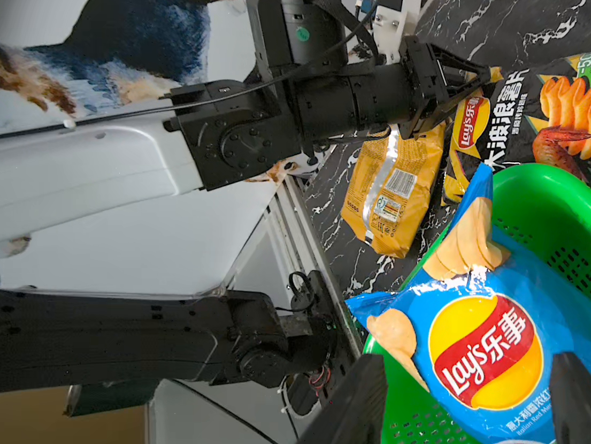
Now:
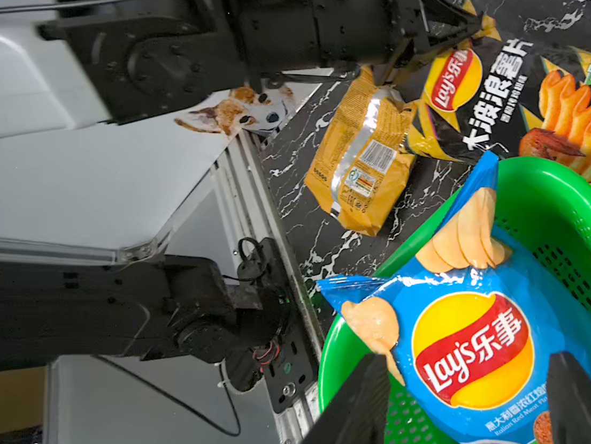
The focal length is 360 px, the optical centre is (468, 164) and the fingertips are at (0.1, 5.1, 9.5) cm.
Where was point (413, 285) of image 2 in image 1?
[423, 293]
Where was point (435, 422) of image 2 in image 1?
[461, 425]
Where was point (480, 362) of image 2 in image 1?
[492, 363]
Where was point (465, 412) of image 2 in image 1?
[485, 413]
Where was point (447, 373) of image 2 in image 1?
[464, 375]
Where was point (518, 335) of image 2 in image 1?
[524, 333]
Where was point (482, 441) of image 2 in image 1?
[506, 442]
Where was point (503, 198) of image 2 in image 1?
[508, 207]
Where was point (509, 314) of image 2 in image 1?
[513, 314]
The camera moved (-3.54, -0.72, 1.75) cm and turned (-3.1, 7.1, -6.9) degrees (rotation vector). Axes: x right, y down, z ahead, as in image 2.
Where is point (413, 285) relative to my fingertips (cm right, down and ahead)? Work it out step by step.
Same point in image 1: (423, 293)
Lens distortion: small
With the camera's turn undone = (423, 293) rotated by (3.1, -7.1, 6.9) degrees = (364, 265)
Shift in x = 364 - 413 = -49 px
Pixels from centre = 364 - 468 = -104 px
Depth = (focal length * move right - pixels from centre * move ahead) / shift = (360 * (-3.54) - (-104) * 1.75) / (-49) = (-1274.4 - (-182)) / (-49) = -1092.4 / (-49) = 22.3 cm
Right of the camera ~ -3.4 cm
Down from the camera ~ 6.9 cm
From the fingertips = (right, down, depth) - fingertips = (-3.4, 6.9, 22.3) - (0.1, 5.1, 9.5) = (-3.5, 1.8, 12.8) cm
Between the fingers? no
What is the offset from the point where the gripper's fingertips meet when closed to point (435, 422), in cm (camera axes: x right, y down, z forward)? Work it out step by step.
Same point in image 1: (461, 425)
Lens distortion: small
With the camera's turn undone = (461, 425) rotated by (3.1, -7.1, 6.9) degrees = (388, 395)
Shift in x = 388 - 435 = -47 px
Pixels from centre = 388 - 468 = -80 px
Depth = (focal length * move right - pixels from centre * move ahead) / shift = (360 * (-3.54) - (-80) * 1.75) / (-47) = (-1274.4 - (-140)) / (-47) = -1134.4 / (-47) = 24.1 cm
Right of the camera ~ -2.2 cm
Down from the camera ~ 16.1 cm
From the fingertips = (right, down, depth) - fingertips = (-2.2, 16.1, 24.1) - (0.1, 5.1, 9.5) = (-2.3, 11.0, 14.6) cm
Between the fingers? no
